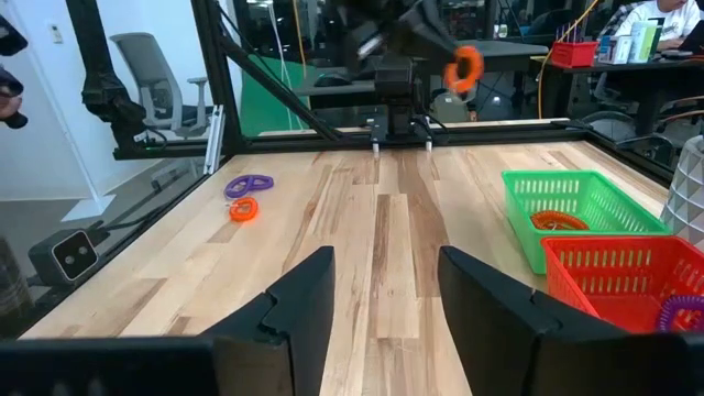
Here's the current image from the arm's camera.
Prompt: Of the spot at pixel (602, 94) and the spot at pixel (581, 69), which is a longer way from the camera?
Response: the spot at pixel (602, 94)

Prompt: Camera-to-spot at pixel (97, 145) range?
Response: approx. 2358 mm

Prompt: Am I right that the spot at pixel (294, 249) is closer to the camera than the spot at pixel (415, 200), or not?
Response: yep

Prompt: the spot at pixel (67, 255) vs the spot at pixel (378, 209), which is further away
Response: the spot at pixel (378, 209)

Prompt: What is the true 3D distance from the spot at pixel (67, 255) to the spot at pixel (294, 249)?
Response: approx. 243 mm

